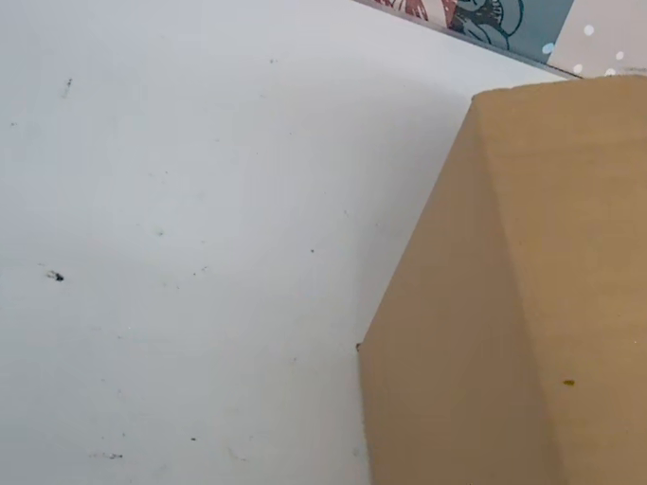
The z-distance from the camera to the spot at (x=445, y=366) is 21.5 cm.
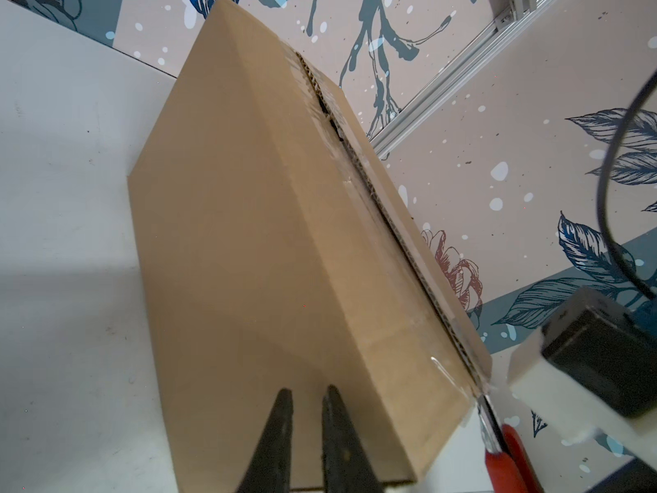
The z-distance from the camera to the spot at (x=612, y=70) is 48.8 cm.
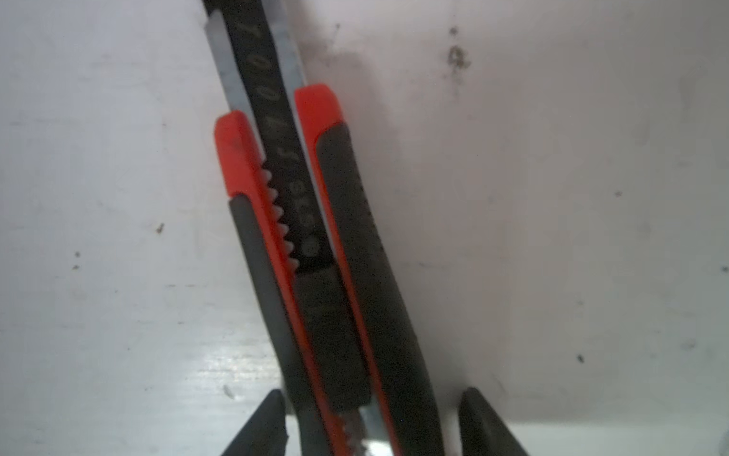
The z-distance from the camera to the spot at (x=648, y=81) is 7.5 cm.
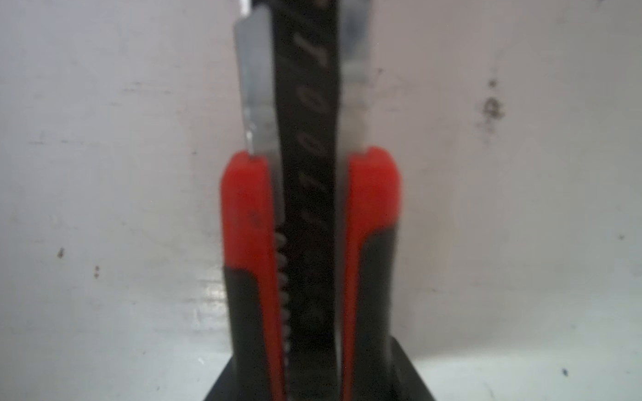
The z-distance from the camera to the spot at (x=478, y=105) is 7.6 cm.
